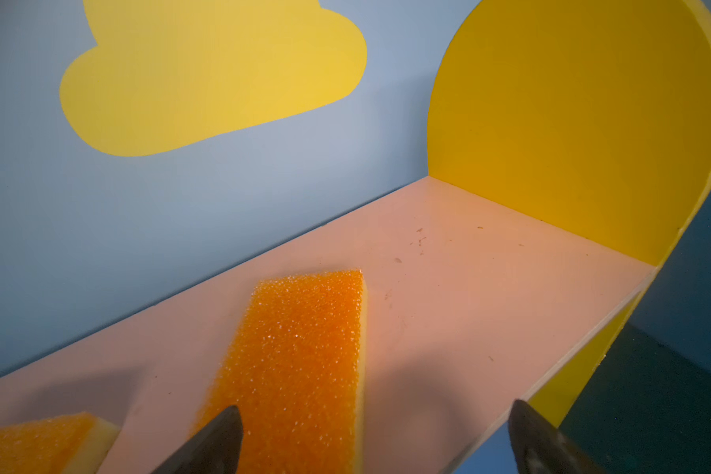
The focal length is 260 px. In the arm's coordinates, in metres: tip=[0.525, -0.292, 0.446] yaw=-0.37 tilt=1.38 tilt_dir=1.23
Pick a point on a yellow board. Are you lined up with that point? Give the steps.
Yellow board: at (193, 70)
Going straight down, the gripper lands at: (382, 452)
Gap right in the image ≈ -0.129 m
Gap up in the image ≈ 0.220 m
Image right, in the arm's axes = (cos(yaw), sin(yaw)) = (cos(-0.37), sin(-0.37)) = (0.932, -0.362)
Image up, in the arm's axes = (-sin(yaw), cos(yaw)) = (0.362, 0.932)
Move = gap right × image right + gap up × image up = -0.129 × (0.932, -0.362) + 0.220 × (0.362, 0.932) = (-0.041, 0.252) m
New position = tip + move = (0.525, -0.292) + (-0.041, 0.252) = (0.484, -0.040) m
Length of the move = √((-0.041)² + 0.252²) = 0.255 m
Lined up (within 0.02 m)? 0.255 ≥ 0.02, so no
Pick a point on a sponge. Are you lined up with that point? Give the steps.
Sponge: at (290, 372)
Going straight down, the gripper lands at: (382, 452)
Gap right in the image ≈ -0.044 m
Gap up in the image ≈ 0.031 m
Image right, in the arm's axes = (cos(yaw), sin(yaw)) = (cos(-0.37), sin(-0.37)) = (0.932, -0.362)
Image up, in the arm's axes = (-sin(yaw), cos(yaw)) = (0.362, 0.932)
Move = gap right × image right + gap up × image up = -0.044 × (0.932, -0.362) + 0.031 × (0.362, 0.932) = (-0.030, 0.045) m
New position = tip + move = (0.525, -0.292) + (-0.030, 0.045) = (0.495, -0.247) m
Length of the move = √((-0.030)² + 0.045²) = 0.054 m
Lined up (within 0.02 m)? 0.054 ≥ 0.02, so no
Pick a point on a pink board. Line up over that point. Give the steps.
Pink board: at (493, 292)
Going straight down, the gripper lands at: (382, 452)
Gap right in the image ≈ 0.074 m
Gap up in the image ≈ 0.076 m
Image right, in the arm's axes = (cos(yaw), sin(yaw)) = (cos(-0.37), sin(-0.37)) = (0.932, -0.362)
Image up, in the arm's axes = (-sin(yaw), cos(yaw)) = (0.362, 0.932)
Move = gap right × image right + gap up × image up = 0.074 × (0.932, -0.362) + 0.076 × (0.362, 0.932) = (0.096, 0.044) m
New position = tip + move = (0.525, -0.292) + (0.096, 0.044) = (0.621, -0.248) m
Length of the move = √(0.096² + 0.044²) = 0.106 m
Lined up before the move (within 0.02 m)? 0.106 ≥ 0.02, so no
